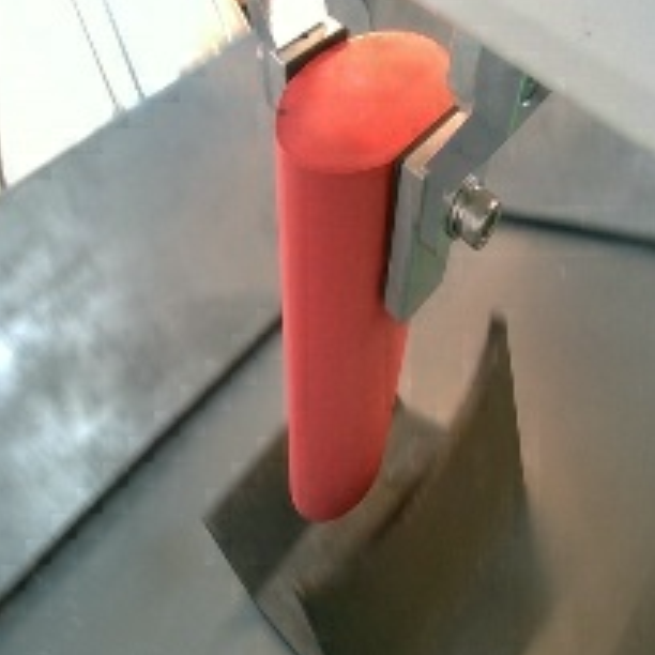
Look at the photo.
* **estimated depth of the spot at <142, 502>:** 336 mm.
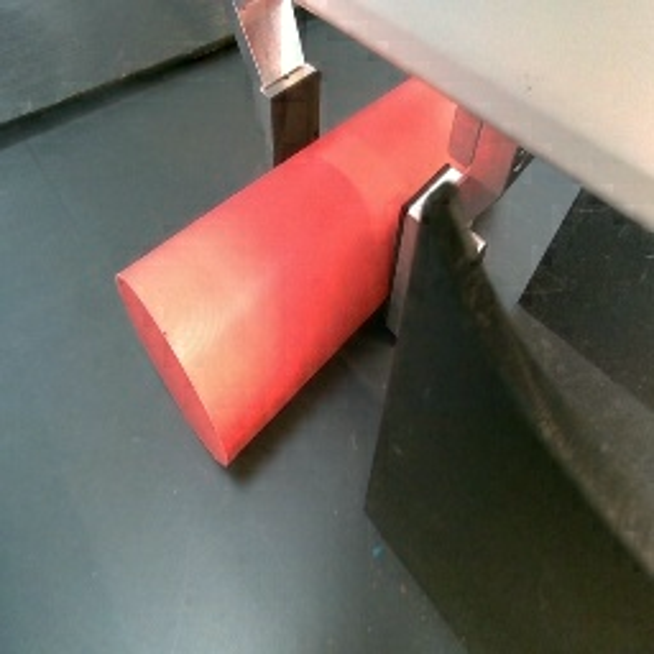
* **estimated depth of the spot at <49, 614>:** 95 mm.
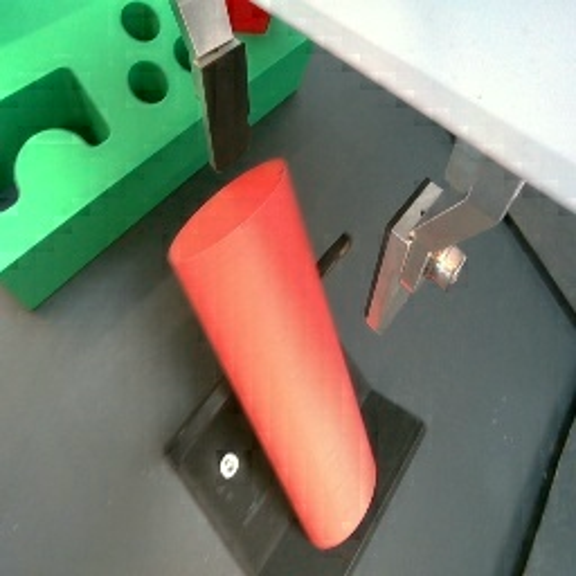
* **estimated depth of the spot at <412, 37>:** 64 mm.
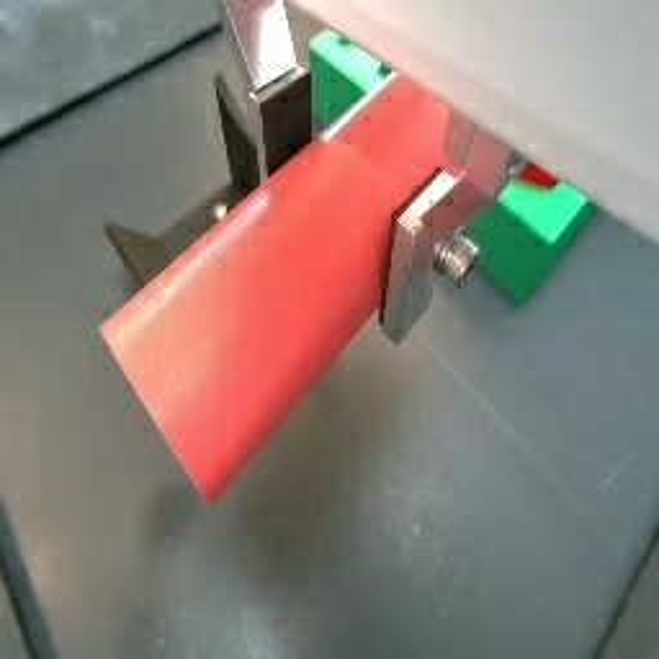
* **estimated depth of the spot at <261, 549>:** 218 mm.
